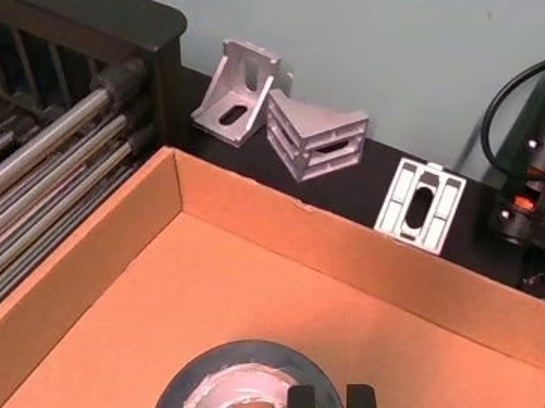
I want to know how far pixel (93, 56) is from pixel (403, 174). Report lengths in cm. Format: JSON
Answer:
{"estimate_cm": 15}
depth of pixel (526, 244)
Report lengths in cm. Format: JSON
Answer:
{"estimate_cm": 25}
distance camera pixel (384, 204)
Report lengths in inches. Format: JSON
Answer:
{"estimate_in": 11}
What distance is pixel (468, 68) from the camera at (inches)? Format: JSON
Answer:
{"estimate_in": 12}
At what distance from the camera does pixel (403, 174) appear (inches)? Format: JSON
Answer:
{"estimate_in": 11}
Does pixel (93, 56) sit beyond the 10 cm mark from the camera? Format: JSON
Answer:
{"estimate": true}
